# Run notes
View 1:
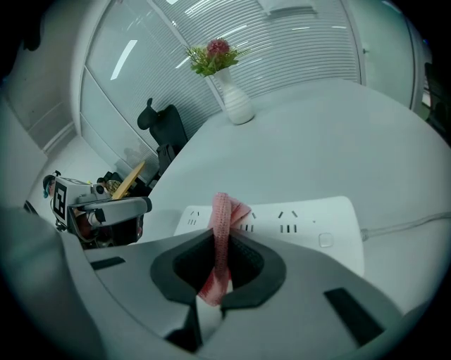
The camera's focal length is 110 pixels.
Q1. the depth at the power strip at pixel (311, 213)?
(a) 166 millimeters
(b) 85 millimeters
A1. (b) 85 millimeters

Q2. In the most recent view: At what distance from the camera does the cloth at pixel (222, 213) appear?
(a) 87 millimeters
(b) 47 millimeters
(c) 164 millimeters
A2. (a) 87 millimeters

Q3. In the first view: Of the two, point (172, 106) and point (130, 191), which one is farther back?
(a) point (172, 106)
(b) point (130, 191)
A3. (b) point (130, 191)

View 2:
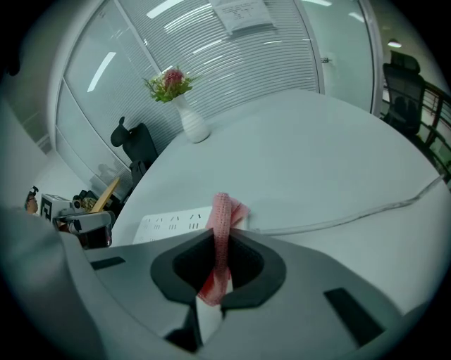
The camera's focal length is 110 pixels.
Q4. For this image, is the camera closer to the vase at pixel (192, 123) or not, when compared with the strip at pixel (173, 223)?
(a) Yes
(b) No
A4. (b) No

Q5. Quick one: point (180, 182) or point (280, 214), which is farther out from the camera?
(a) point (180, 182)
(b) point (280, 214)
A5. (a) point (180, 182)

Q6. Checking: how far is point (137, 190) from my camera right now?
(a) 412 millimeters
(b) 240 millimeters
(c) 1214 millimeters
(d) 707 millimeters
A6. (a) 412 millimeters

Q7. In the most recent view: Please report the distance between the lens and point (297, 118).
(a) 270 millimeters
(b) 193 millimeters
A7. (a) 270 millimeters

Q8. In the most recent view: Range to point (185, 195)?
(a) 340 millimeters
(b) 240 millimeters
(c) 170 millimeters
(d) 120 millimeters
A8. (b) 240 millimeters

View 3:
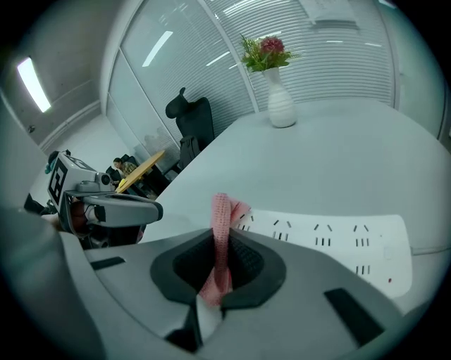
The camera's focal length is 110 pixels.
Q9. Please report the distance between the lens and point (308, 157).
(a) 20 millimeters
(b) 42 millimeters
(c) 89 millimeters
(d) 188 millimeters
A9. (d) 188 millimeters

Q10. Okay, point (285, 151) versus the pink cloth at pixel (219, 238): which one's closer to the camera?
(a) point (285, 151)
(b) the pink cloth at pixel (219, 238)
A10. (b) the pink cloth at pixel (219, 238)

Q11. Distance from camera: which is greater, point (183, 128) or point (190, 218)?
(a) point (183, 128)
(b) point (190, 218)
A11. (a) point (183, 128)

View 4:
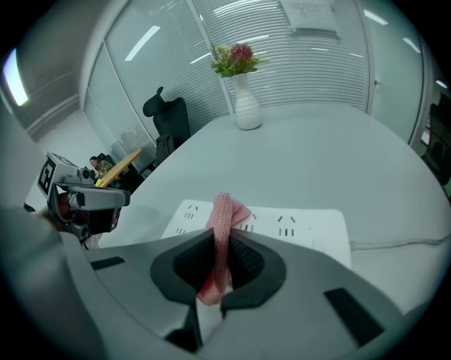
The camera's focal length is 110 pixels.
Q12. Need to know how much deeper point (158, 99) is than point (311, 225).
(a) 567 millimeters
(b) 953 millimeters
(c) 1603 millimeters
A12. (a) 567 millimeters

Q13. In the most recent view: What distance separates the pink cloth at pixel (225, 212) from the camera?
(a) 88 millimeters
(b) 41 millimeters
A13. (a) 88 millimeters

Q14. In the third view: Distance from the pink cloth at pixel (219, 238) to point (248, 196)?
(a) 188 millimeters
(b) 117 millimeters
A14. (b) 117 millimeters

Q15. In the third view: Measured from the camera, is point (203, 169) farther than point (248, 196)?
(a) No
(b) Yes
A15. (b) Yes

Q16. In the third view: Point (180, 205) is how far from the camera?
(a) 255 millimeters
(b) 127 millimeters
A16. (a) 255 millimeters

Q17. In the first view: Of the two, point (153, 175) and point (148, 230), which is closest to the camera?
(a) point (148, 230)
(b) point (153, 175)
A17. (a) point (148, 230)

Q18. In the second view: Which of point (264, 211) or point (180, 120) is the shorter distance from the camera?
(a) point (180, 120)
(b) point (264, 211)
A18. (b) point (264, 211)

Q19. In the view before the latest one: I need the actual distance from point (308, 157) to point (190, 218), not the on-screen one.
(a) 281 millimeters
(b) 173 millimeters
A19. (a) 281 millimeters

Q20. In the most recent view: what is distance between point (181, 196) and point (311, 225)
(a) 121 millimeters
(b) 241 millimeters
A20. (b) 241 millimeters

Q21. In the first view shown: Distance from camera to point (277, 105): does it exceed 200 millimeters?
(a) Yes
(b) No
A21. (a) Yes

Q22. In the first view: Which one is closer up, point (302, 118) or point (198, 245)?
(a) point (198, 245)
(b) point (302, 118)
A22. (a) point (198, 245)

